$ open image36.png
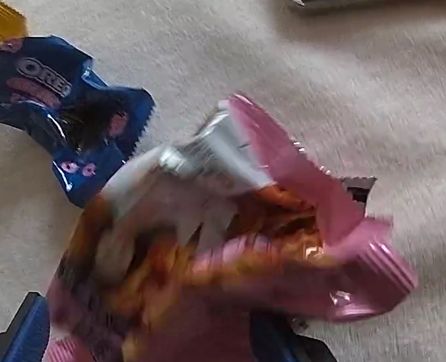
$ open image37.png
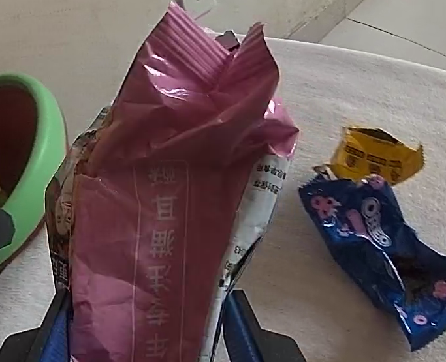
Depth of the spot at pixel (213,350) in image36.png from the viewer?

It's 10.9 cm away.

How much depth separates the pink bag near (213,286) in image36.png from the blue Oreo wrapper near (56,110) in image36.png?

Around 10.1 cm deeper.

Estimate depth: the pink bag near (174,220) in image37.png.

Approximately 10.3 cm.

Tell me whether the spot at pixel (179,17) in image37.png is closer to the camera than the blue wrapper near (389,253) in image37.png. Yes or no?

Yes.

